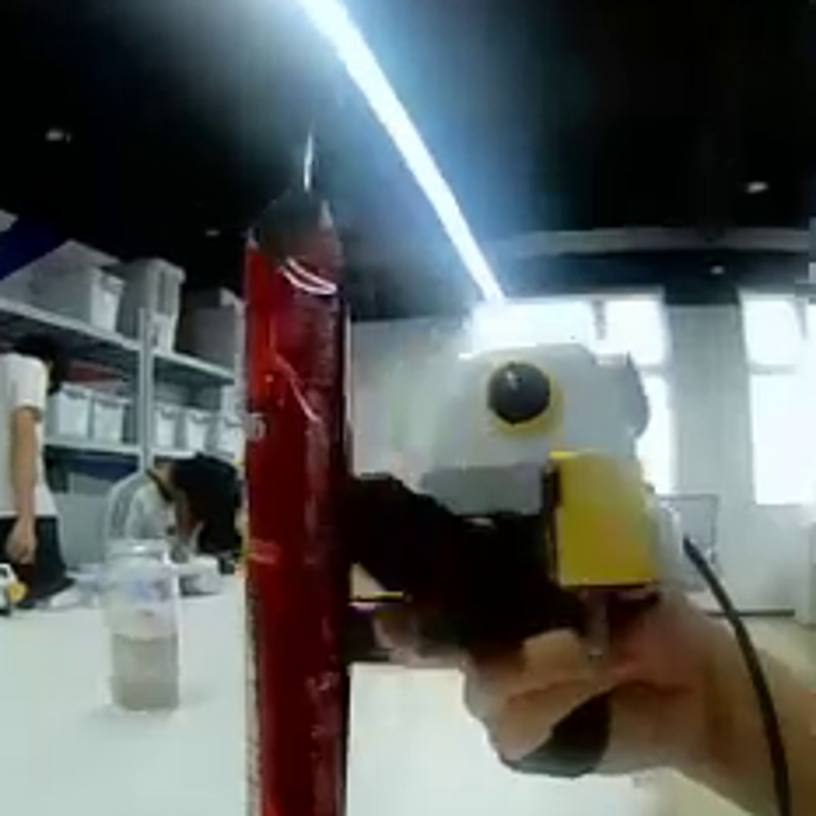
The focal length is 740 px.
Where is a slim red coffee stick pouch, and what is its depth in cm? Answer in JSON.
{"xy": [295, 306], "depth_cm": 9.4}
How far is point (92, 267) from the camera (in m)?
3.556
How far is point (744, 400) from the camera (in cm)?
443.5
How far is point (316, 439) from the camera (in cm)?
9.5
